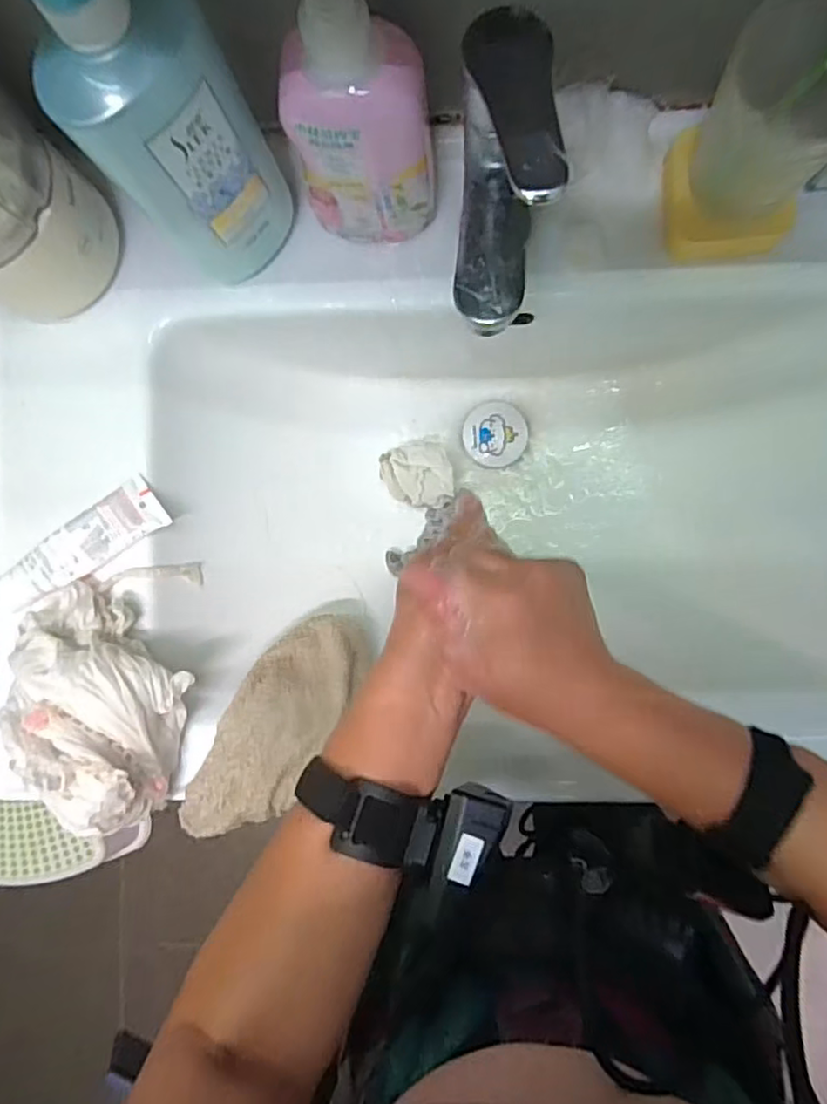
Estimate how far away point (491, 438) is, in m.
0.611
